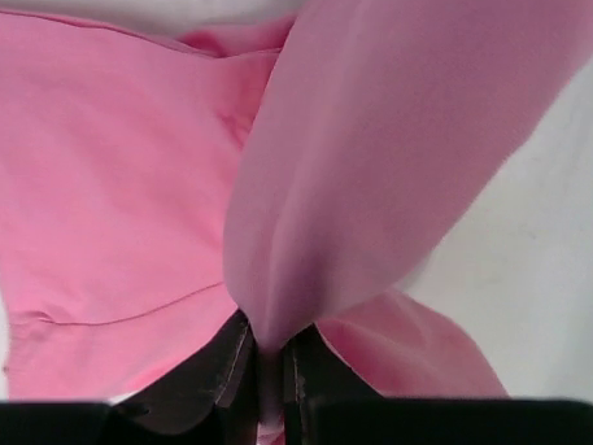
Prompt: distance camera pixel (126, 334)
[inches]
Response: Looks like 12.0 in.

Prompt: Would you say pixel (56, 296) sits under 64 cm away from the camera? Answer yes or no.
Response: Yes

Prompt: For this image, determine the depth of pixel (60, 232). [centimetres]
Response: Approximately 28.1 cm.

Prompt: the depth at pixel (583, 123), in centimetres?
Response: Approximately 26.9 cm.

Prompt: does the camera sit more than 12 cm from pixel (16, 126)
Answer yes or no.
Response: Yes

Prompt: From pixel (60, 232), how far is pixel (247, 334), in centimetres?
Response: Somewhere around 20.4 cm.

